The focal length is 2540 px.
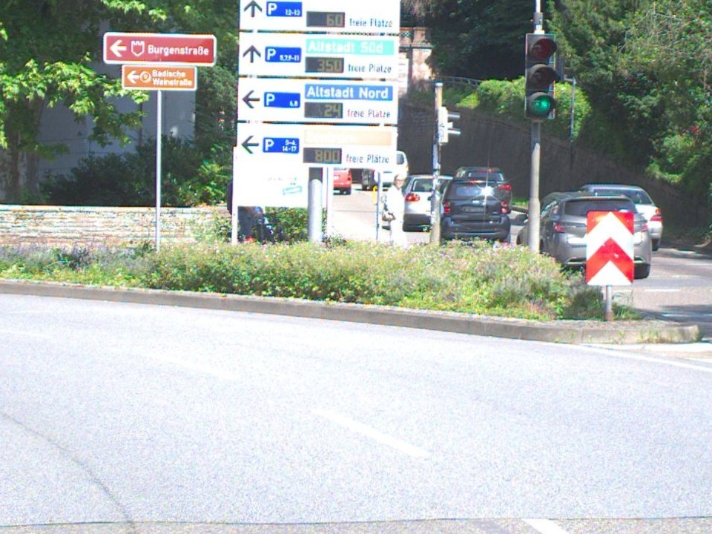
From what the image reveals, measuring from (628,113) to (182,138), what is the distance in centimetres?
1538

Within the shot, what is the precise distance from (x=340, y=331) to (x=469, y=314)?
5.16 ft

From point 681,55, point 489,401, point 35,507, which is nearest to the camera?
point 35,507

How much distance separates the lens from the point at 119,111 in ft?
176

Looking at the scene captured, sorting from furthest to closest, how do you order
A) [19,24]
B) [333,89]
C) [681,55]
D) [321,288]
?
[681,55] → [19,24] → [333,89] → [321,288]

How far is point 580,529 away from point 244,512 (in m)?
1.59

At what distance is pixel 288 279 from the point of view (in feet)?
102

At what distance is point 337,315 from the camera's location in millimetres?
29289

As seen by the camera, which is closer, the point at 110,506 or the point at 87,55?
the point at 110,506

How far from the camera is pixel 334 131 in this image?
110ft

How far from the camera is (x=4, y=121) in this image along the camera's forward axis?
183 feet

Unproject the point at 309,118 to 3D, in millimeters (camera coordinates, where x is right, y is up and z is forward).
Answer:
(-615, 1948, 33529)

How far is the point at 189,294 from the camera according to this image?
3177 cm

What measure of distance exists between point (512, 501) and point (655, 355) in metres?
11.2

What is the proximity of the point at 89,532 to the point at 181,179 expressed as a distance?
1753 inches

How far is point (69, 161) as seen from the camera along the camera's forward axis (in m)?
60.5

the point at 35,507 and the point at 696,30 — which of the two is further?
the point at 696,30

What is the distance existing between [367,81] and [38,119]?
23.2 metres

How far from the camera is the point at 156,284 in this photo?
32711 mm

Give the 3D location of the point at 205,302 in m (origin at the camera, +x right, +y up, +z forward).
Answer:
(-1.86, -0.43, 31.55)

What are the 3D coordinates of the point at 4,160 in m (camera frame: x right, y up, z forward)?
(-7.72, 2.32, 55.85)

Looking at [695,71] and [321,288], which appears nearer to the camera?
[321,288]

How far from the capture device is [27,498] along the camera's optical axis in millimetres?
12439
